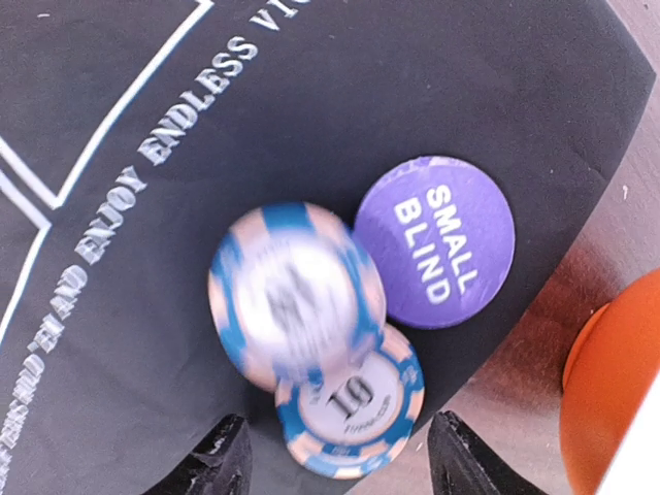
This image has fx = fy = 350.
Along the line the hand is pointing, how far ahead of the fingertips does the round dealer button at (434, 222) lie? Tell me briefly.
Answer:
Approximately 0.9 in.
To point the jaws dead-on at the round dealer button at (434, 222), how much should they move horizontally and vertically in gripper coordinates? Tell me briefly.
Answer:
It's 1.0 in to the right and 2.2 in up.
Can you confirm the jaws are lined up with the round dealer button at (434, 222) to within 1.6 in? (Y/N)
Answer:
N
